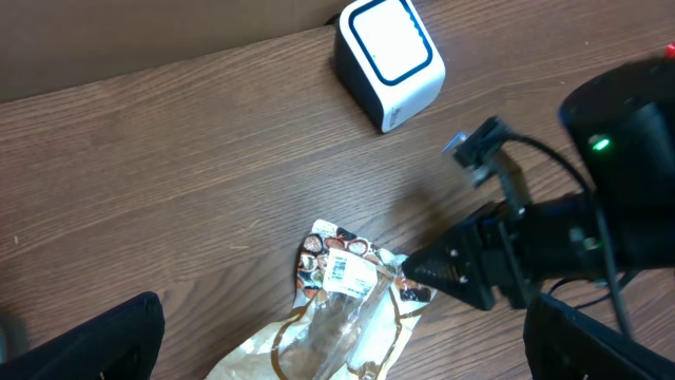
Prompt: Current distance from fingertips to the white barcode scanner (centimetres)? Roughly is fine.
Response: 31 cm

